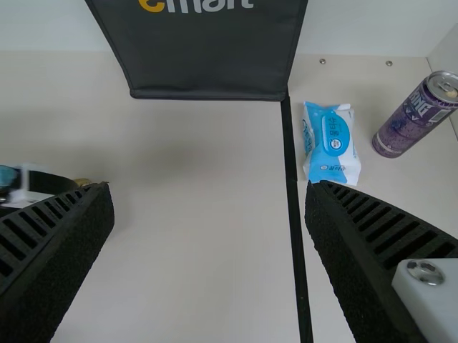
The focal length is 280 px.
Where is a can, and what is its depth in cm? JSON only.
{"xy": [415, 118], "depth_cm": 39.7}
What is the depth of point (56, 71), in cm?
56.3
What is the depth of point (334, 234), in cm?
8.7
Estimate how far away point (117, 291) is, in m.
0.396
